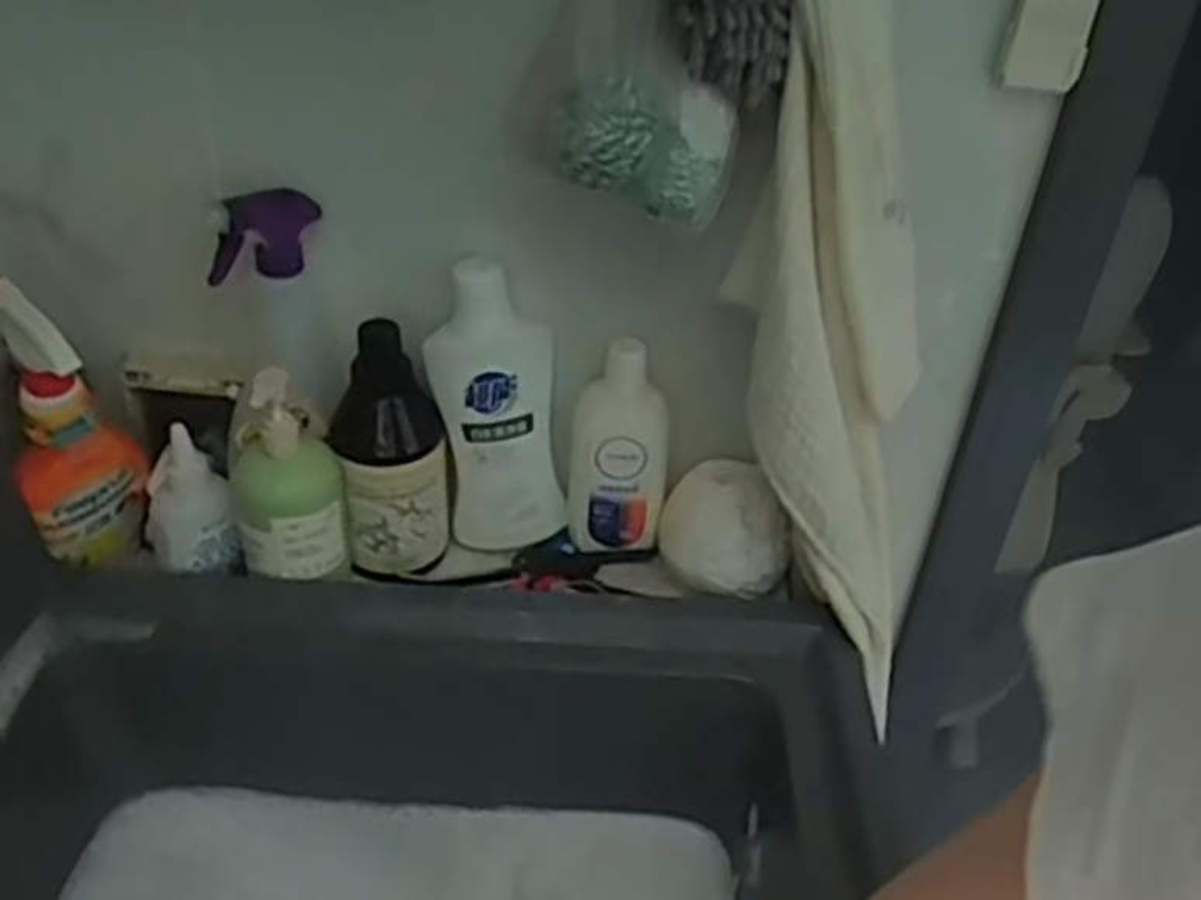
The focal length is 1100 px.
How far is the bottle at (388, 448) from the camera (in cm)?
83.2
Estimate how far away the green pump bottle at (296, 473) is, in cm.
79.6
